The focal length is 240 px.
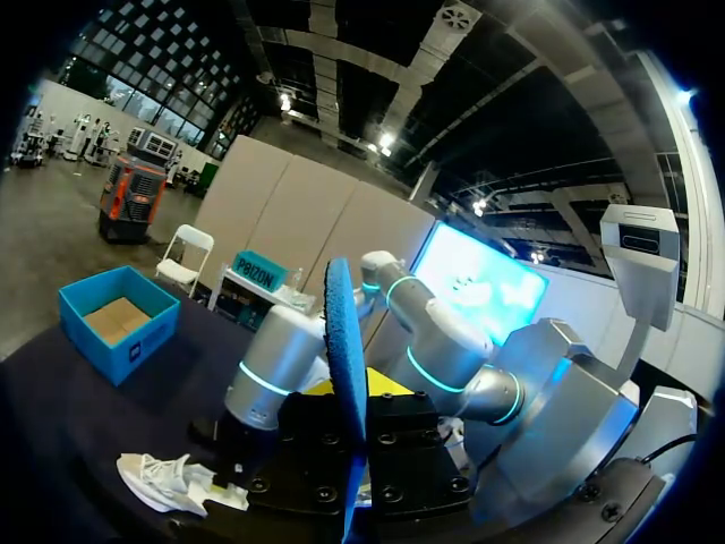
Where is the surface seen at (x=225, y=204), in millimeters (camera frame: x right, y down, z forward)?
(-1425, -775, 2168)

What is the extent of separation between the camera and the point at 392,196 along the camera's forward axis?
210.2cm

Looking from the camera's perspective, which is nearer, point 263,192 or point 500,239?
point 263,192

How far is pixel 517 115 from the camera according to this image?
2.633 m

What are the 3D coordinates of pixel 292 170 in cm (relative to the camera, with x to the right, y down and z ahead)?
(-67.5, -106.9, 215.5)

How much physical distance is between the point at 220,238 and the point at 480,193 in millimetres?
6413

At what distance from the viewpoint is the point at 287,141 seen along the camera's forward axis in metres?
6.477

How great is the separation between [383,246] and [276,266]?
957 millimetres

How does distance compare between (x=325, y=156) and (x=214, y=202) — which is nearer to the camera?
(x=214, y=202)

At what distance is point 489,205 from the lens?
19.769 feet

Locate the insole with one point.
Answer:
(342, 341)

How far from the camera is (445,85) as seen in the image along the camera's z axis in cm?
300.1

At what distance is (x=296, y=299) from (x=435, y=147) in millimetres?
5277

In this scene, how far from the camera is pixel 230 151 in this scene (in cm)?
211.0

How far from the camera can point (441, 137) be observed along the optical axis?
454.2cm

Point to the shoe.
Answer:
[164,482]

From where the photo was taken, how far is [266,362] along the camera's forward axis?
29.7cm

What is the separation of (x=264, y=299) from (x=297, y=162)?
1.377 m

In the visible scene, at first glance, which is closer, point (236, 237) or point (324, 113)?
point (236, 237)
